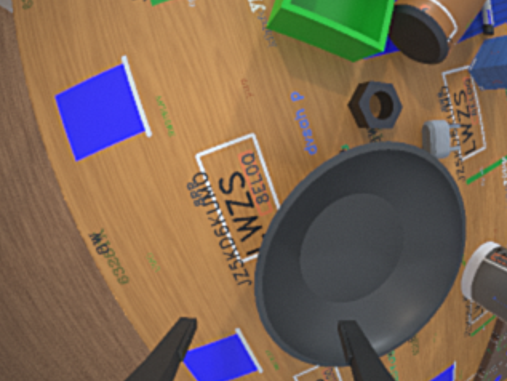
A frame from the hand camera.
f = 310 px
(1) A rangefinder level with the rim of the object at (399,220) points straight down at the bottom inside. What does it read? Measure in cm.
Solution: 3.4 centimeters.
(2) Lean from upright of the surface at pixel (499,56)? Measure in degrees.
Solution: 0 deg.
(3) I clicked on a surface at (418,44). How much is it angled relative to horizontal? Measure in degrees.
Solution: 90 deg.
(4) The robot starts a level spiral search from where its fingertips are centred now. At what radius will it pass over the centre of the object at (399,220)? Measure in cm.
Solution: 8.1 centimeters.
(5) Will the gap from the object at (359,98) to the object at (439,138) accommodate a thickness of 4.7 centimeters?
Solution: No.
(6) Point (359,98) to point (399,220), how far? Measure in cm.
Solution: 9.9 centimeters.
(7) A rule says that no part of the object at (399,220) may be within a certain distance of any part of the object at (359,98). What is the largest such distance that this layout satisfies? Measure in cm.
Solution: 2.0 centimeters.
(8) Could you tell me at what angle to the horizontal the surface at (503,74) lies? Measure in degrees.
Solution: 90 deg.
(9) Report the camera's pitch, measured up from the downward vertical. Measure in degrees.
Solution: 15 deg.
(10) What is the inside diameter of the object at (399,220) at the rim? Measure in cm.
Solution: 15.6 centimeters.
